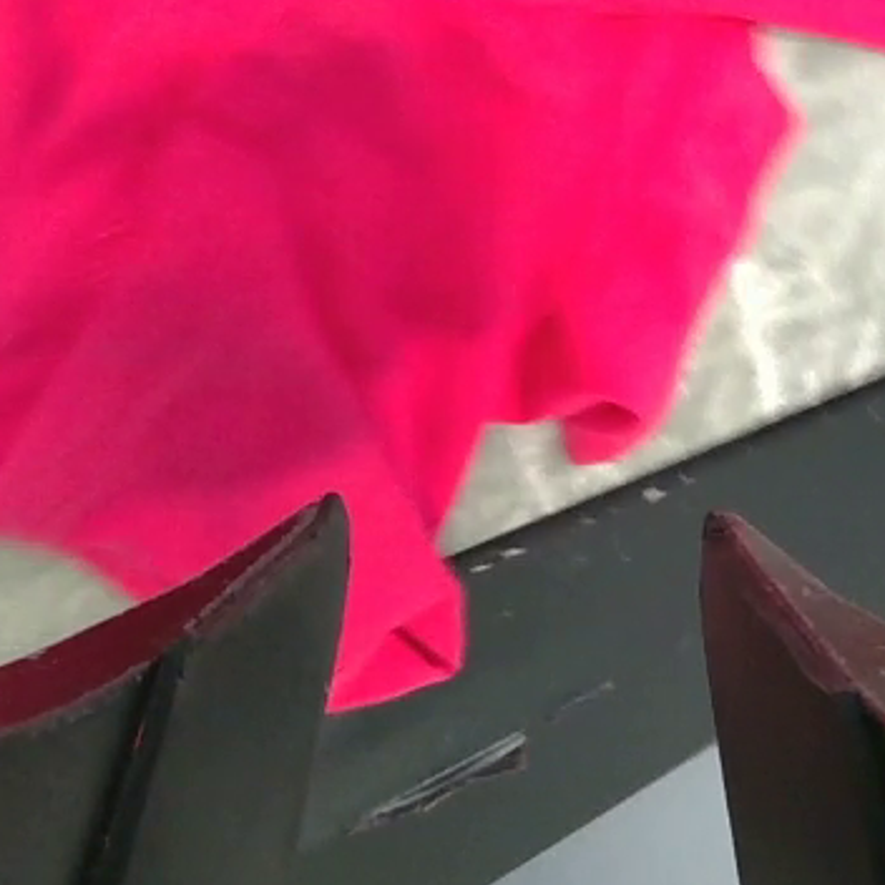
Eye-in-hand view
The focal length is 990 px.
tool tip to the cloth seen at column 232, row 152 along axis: 2.8 in.
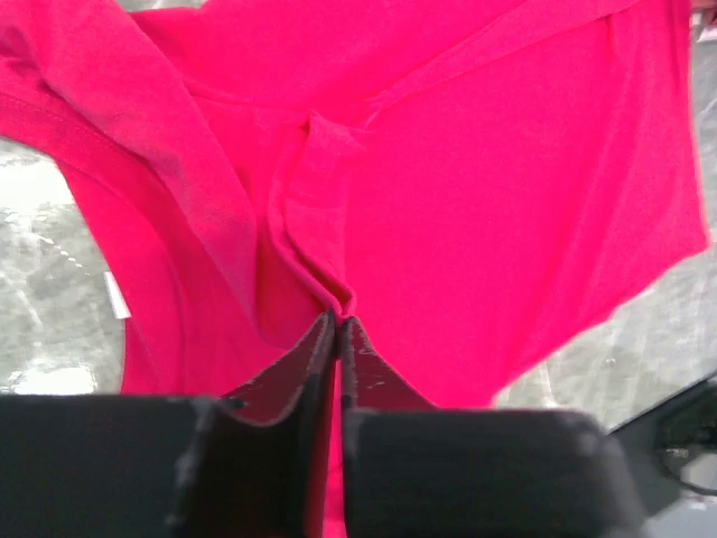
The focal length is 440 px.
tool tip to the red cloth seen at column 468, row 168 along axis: 7.3 in.
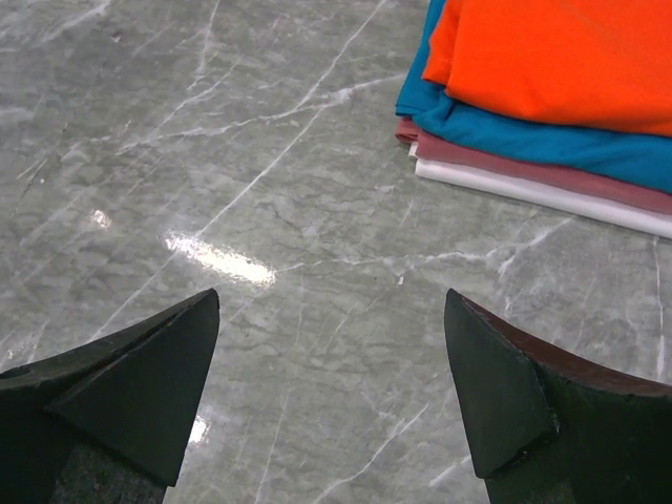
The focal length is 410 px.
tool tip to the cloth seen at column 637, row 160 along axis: 6.5 in.
